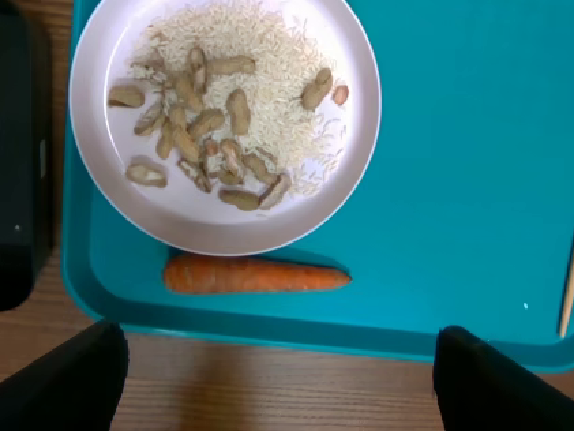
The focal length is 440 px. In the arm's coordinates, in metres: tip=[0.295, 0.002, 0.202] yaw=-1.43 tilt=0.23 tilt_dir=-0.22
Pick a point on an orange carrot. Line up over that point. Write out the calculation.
Orange carrot: pixel (197, 274)
Spot straight below the gripper: (255, 166)
Error right in the picture: about -0.039 m
Error up in the picture: about -0.068 m
Picture right, in the arm's axes = (cos(yaw), sin(yaw)) = (cos(-1.43), sin(-1.43)) = (0.140, -0.990)
Picture up, in the arm's axes = (-sin(yaw), cos(yaw)) = (0.990, 0.140)
Move = error right * picture right + error up * picture up = -0.039 * (0.140, -0.990) + (-0.068) * (0.990, 0.140) = (-0.073, 0.029) m
Goal = tip + move = (0.295, 0.002) + (-0.073, 0.029) = (0.222, 0.031) m
Distance to move = sqrt((-0.073)^2 + 0.029^2) = 0.079 m
Already lined up (within 0.02 m)? 0.079 >= 0.02, so no
